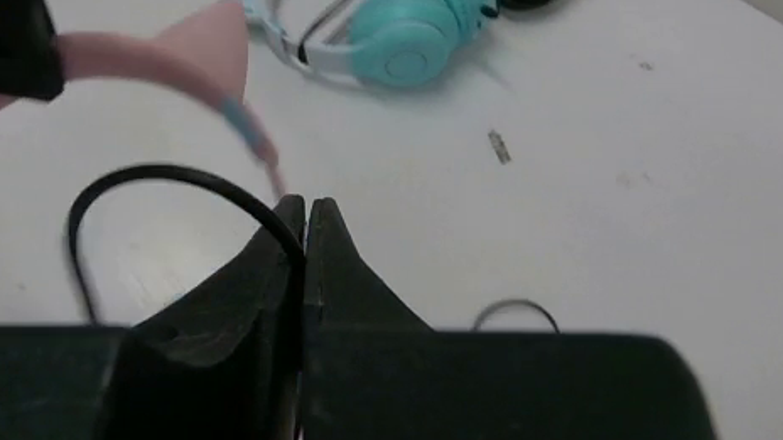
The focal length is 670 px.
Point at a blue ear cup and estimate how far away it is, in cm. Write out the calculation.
Location: (404, 31)
Edges: (350, 35), (459, 35)
Size in the image = 459 - 350 = 109 px
Actual size ≈ 8.7 cm
Depth = focal length * actual size / size in the image = 670 * 8.7 / 109 = 53.5 cm
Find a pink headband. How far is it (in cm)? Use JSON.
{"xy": [196, 59], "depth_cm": 26.5}
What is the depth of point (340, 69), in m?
0.539
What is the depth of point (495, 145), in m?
0.526
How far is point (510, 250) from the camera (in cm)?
47.3
